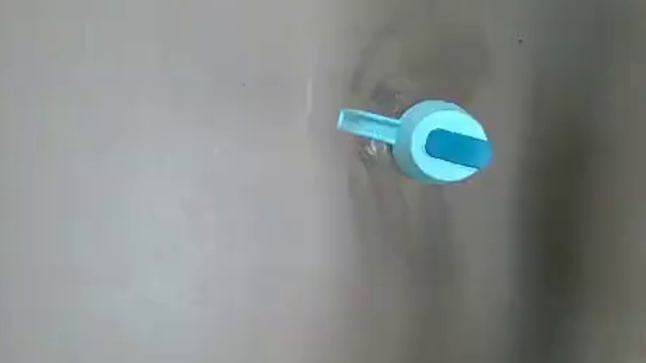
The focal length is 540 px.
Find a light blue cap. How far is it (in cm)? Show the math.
Location: (437, 142)
Edges: (411, 107), (419, 179)
Apparent size = sqrt((419 - 411)**2 + (179 - 107)**2) = 72 px
True size ~ 5.7 cm
Depth = focal length * true size / apparent size = 540 * 5.7 / 72 = 42.8 cm
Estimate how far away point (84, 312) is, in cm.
62.5
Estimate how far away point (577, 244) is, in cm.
63.3
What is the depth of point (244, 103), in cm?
58.1
